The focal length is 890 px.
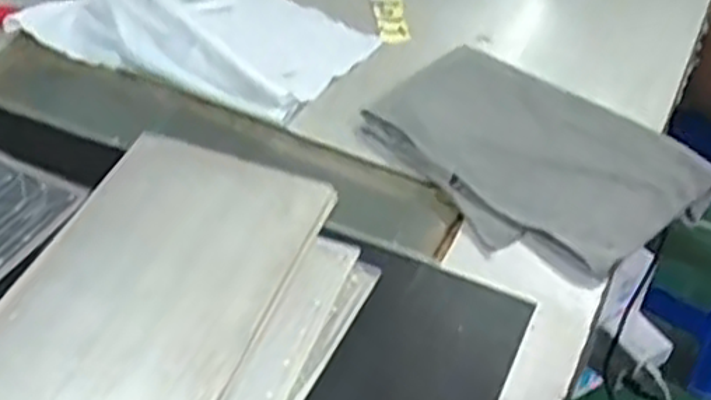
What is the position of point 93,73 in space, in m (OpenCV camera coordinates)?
(-0.161, -0.077, 0.549)

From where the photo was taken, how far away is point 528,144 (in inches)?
20.80

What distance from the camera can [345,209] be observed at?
1.553 feet

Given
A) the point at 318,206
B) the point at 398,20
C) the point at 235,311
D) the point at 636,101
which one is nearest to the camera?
the point at 235,311

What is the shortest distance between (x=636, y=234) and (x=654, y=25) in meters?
0.385

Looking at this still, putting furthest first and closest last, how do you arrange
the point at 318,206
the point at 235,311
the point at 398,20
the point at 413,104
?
the point at 398,20 → the point at 413,104 → the point at 318,206 → the point at 235,311

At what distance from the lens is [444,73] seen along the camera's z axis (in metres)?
0.554

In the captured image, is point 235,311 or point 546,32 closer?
point 235,311

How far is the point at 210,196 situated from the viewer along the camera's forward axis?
0.463 m

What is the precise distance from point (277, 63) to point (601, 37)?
0.403m

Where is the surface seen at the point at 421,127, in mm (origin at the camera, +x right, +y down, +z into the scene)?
(38, -41, 509)

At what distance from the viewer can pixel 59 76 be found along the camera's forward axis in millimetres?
549

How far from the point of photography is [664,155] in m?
0.522

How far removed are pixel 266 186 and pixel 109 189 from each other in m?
0.081

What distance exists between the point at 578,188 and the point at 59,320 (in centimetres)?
28.2

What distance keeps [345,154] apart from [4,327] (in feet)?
0.675

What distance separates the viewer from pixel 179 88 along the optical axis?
1.765 feet

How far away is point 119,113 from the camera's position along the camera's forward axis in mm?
540

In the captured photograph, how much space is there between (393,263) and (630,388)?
22.43 inches

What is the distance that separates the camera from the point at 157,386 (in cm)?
37.4

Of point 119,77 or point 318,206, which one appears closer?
point 318,206

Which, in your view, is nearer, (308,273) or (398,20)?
(308,273)

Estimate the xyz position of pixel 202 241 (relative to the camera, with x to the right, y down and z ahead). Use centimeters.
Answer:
(-7.6, 2.0, 44.0)
